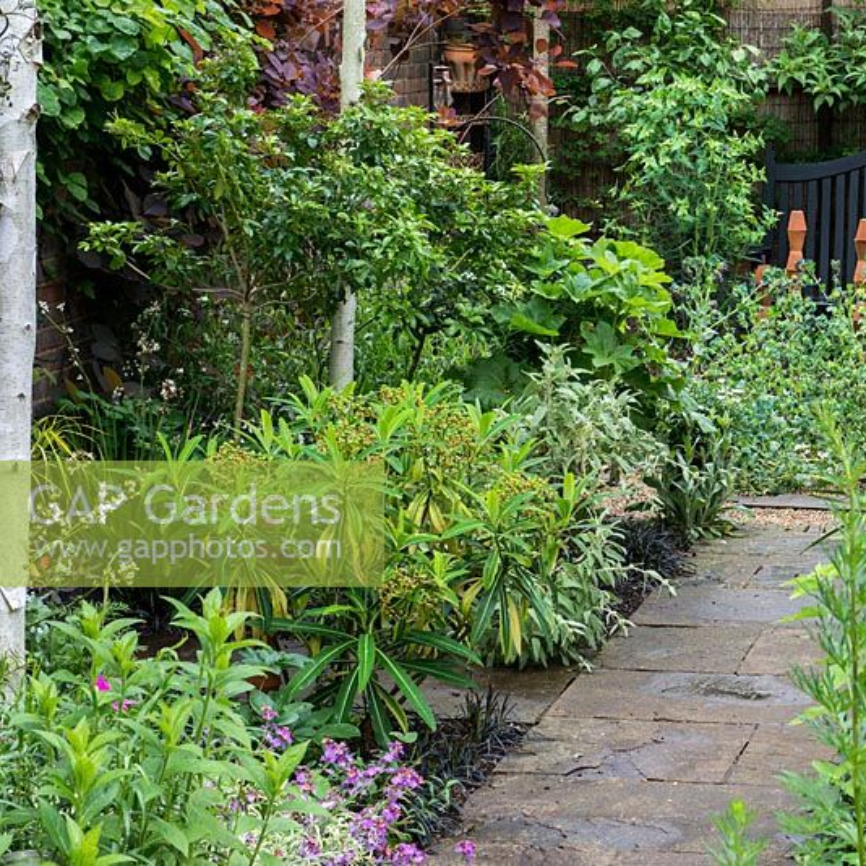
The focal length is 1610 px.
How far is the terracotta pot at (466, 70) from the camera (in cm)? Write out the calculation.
Edges: (463, 42), (464, 92)
Actual span ≈ 28.4 cm
Span in the image = √((464 - 463)² + (92 - 42)²) = 50 px
Depth = focal length × actual span / span in the image = 1610 × 28.4 / 50 = 914.5 cm
